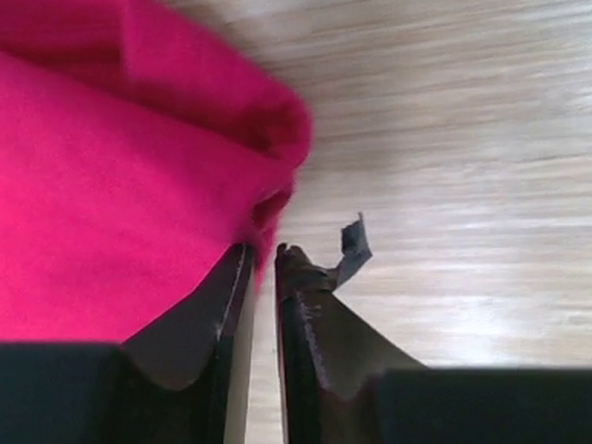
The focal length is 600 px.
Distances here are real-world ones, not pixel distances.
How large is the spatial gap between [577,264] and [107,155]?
126 mm

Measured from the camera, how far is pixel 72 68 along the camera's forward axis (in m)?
0.154

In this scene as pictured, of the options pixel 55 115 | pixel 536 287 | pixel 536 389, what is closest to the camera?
pixel 536 389

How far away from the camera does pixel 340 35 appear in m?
0.139

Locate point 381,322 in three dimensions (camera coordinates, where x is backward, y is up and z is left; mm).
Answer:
(-192, -31, -27)

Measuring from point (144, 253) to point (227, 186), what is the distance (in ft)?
0.125

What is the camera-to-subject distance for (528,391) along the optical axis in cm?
3.5

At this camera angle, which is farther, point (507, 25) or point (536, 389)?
point (507, 25)

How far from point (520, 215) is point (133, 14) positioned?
0.357 ft

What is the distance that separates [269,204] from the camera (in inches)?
6.25

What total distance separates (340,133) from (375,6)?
0.034 metres

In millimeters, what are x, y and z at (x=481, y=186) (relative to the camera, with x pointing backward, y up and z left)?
(-154, 9, -47)

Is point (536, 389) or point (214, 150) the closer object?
point (536, 389)

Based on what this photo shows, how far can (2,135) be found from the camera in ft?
0.504

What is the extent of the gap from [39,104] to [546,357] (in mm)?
161

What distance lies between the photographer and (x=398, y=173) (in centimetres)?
15.8

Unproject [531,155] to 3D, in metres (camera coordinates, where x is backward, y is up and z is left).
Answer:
(-0.146, 0.016, -0.057)

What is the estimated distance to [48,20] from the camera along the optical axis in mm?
150

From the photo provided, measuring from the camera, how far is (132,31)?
139 millimetres

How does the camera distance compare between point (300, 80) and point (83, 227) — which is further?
point (83, 227)

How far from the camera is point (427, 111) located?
145 millimetres

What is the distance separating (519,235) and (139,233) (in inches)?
4.01

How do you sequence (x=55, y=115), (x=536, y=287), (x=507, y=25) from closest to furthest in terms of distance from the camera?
(x=507, y=25), (x=55, y=115), (x=536, y=287)
